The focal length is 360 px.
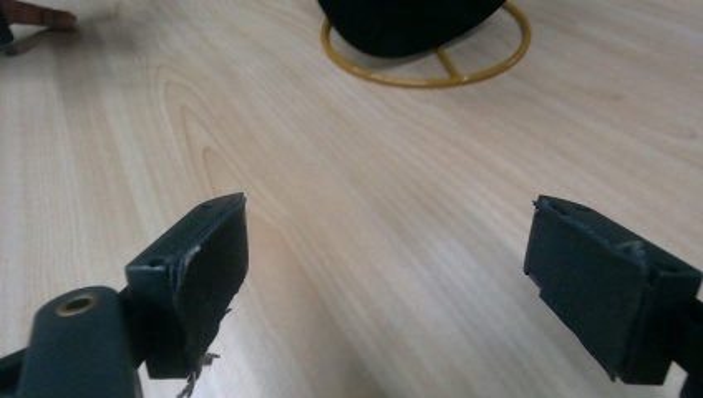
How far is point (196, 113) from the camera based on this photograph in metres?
0.235

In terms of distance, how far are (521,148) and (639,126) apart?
0.228 feet

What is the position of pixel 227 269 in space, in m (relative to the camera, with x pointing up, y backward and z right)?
(-0.016, -0.085, -0.029)

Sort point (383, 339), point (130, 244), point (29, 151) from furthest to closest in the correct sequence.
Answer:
point (29, 151) → point (130, 244) → point (383, 339)

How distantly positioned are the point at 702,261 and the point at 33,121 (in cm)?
38.1

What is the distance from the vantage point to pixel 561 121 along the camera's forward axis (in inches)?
8.13

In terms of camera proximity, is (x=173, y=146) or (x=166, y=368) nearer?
(x=166, y=368)

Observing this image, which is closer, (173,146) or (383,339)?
(383,339)

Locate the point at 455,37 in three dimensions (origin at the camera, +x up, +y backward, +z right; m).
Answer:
(0.118, -0.259, 0.076)

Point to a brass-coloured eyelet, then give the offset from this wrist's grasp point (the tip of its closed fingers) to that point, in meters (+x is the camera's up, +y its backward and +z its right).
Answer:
(77, 304), offset (-0.010, 0.050, -0.057)

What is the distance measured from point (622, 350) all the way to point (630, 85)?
0.222 meters

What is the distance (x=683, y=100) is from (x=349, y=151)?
0.199 meters

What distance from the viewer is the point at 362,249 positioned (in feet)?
0.536

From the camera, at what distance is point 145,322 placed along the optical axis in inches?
2.59

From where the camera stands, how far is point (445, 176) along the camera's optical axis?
187 millimetres

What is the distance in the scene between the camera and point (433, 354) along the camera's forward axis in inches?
5.27

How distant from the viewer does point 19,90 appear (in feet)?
0.883

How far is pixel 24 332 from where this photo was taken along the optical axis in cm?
14.6
